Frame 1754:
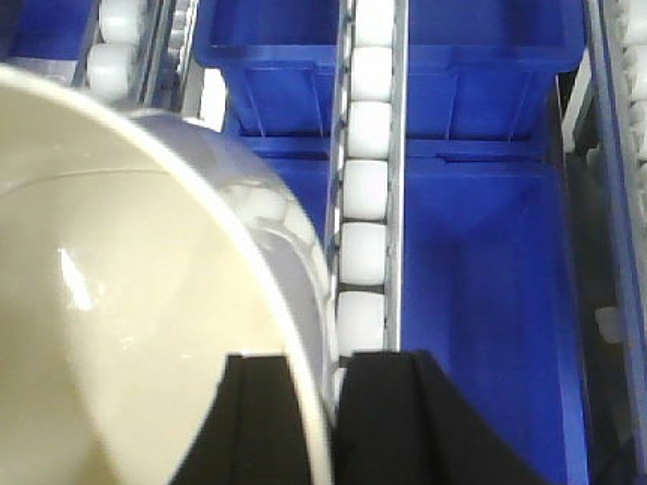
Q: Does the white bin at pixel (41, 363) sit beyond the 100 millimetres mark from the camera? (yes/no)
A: yes
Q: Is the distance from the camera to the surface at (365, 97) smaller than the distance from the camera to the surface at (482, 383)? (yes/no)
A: yes
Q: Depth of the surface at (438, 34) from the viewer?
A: 814 millimetres
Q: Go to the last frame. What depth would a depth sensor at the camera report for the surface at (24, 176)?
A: 162 millimetres
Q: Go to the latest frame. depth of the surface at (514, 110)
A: 738 millimetres
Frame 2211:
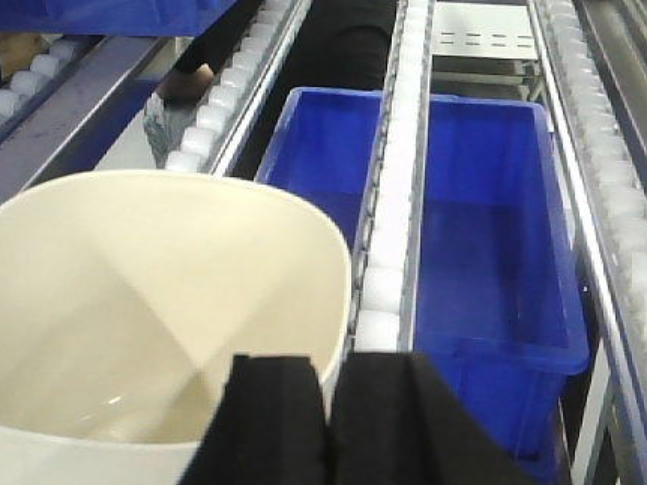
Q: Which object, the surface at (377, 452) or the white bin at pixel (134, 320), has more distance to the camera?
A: the white bin at pixel (134, 320)
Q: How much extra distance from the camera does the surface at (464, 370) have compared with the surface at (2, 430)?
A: 498 millimetres
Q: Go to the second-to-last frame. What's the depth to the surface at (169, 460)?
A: 177 millimetres
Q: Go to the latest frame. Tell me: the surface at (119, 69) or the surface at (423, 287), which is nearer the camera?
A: the surface at (119, 69)
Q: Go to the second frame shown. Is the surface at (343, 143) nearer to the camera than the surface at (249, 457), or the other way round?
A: the surface at (249, 457)
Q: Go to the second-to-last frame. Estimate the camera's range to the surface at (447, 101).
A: 723 millimetres
